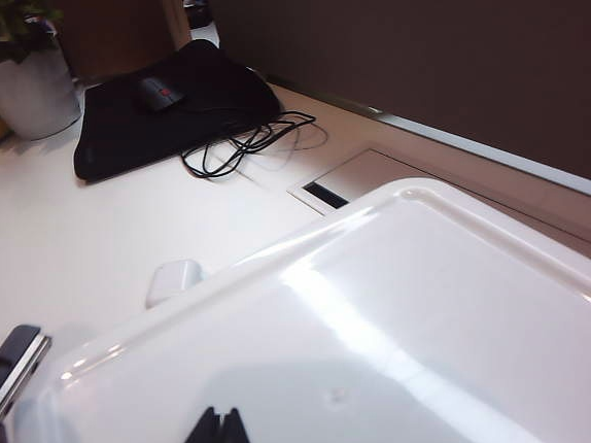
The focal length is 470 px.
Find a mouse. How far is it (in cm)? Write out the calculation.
Pixel: (157, 93)
Opposite edges: (145, 105), (167, 83)
Size in the image = sqrt((167 - 145)**2 + (105 - 83)**2) = 31 px
True size ~ 4.7 cm
Distance = focal length * true size / size in the image = 470 * 4.7 / 31 = 71.3 cm
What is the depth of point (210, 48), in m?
0.80
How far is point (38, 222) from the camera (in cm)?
57.2
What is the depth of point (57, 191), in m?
0.62
